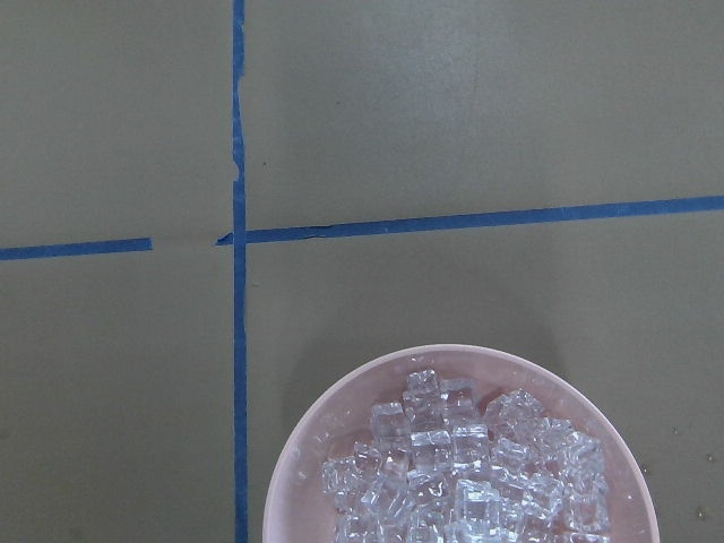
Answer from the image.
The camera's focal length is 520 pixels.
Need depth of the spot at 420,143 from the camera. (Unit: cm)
40.0 cm.
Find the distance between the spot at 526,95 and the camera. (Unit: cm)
About 39.5 cm from the camera.
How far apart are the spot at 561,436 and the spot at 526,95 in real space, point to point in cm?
They're about 24.6 cm apart.
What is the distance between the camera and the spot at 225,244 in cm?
I'd estimate 40.8 cm.
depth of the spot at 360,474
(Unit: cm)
The spot at 360,474 sits about 33.7 cm away.
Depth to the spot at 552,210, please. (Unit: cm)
I'd estimate 38.2 cm.
